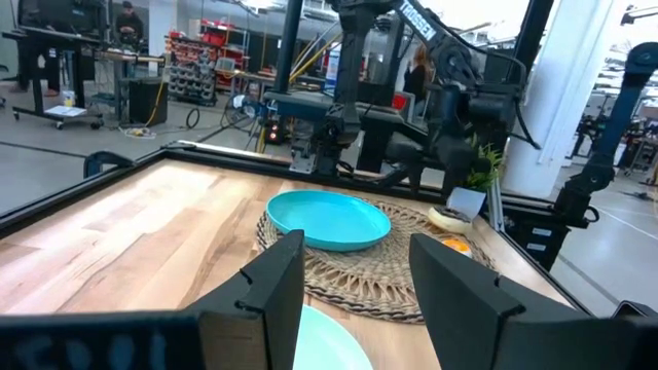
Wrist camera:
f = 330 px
Based on this photo, what's the distance between pixel x=22, y=28 and pixel x=192, y=274 in feet?
Answer: 13.6 feet
What's the distance to pixel x=192, y=274 from the camera position in feet?
Answer: 1.1 feet
Tell which is farther away: pixel x=207, y=60 or pixel x=215, y=269.
Answer: pixel x=207, y=60
Determine the distance from pixel x=180, y=45 to pixel x=138, y=22. Report lengths in feet.
Answer: 1.9 feet
Is pixel x=180, y=45 nearer than 20 feet to the camera or not? True or false?
Answer: true
Is pixel x=22, y=28 in excess of 20 feet from the lens? True or false?
Answer: false
